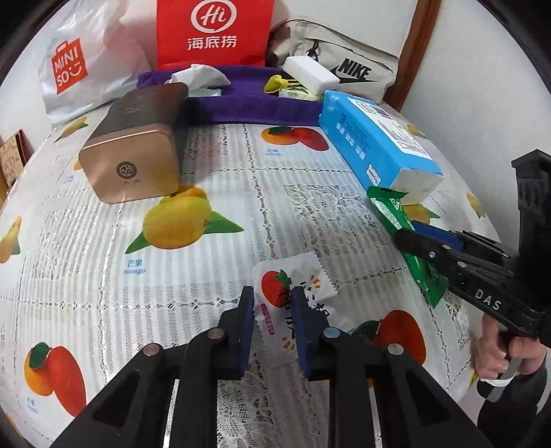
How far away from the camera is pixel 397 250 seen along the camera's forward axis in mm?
165

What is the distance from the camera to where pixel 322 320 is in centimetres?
8.9

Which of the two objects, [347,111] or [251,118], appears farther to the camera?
[251,118]

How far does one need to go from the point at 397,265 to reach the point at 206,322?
0.501ft

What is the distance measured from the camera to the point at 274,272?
13.8 centimetres

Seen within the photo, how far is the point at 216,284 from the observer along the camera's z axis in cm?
12.7

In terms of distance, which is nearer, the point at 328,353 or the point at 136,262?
the point at 328,353

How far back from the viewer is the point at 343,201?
0.610 ft

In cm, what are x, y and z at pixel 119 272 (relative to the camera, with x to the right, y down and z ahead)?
(-10.5, 2.3, 11.7)

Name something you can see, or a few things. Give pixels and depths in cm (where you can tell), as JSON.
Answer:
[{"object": "white block", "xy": [310, 72], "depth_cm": 24.0}, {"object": "purple cloth tray", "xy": [248, 107], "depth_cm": 21.8}, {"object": "red paper bag", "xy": [214, 31]}, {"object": "gold tin", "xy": [131, 161], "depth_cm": 12.2}, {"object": "white plastic bag", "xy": [75, 69]}]

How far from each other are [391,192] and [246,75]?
0.36 metres

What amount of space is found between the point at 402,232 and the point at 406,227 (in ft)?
0.06

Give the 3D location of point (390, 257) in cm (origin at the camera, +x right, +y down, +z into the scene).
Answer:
(10.0, 1.6, 15.9)

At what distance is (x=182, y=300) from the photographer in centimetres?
11.7

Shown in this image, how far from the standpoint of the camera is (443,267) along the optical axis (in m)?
0.11

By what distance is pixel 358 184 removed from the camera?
20.5cm

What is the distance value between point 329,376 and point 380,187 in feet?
0.51

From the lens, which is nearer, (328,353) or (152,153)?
(328,353)
